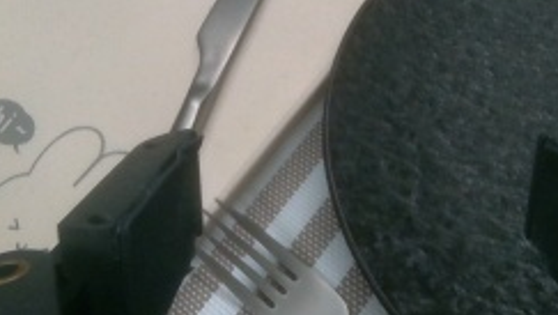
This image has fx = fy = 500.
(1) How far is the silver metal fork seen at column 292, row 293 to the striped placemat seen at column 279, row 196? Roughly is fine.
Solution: 0.04 m.
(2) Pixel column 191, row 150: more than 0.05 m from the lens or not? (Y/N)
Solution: Y.
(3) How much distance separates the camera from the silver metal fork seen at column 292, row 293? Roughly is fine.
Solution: 0.18 m.
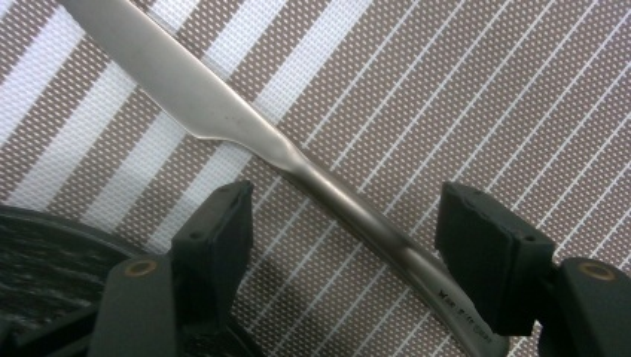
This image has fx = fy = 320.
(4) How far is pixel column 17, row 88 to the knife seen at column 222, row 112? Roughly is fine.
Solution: 0.07 m.
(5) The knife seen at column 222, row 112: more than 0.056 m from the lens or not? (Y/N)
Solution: Y.
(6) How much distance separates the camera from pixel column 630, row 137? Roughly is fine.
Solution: 0.13 m.
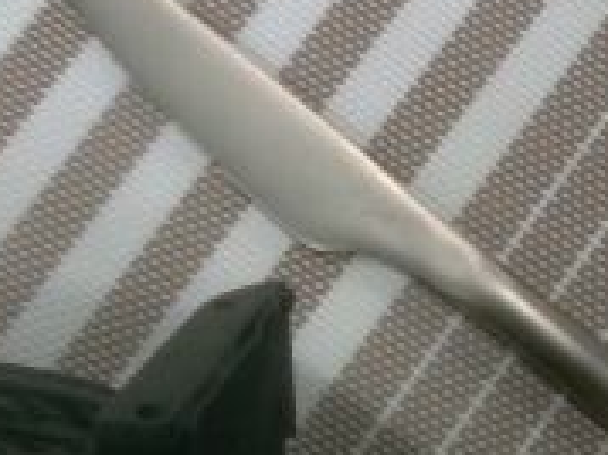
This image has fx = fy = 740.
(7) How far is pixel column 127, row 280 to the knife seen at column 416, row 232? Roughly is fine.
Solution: 0.06 m.
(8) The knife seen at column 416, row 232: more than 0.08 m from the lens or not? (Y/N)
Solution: Y.
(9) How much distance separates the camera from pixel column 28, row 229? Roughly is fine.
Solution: 0.16 m.
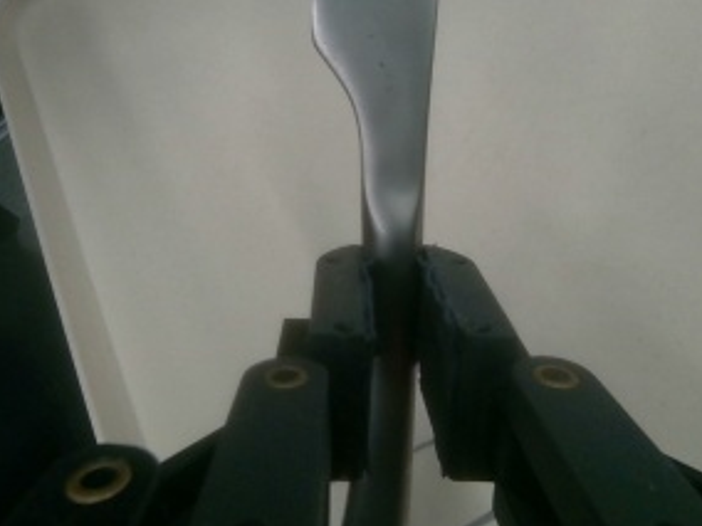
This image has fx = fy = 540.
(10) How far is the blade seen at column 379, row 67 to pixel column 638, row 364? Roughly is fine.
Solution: 0.11 m.
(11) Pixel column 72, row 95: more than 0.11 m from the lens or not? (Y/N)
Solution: Y.
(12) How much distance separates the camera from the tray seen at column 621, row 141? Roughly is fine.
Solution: 0.16 m.
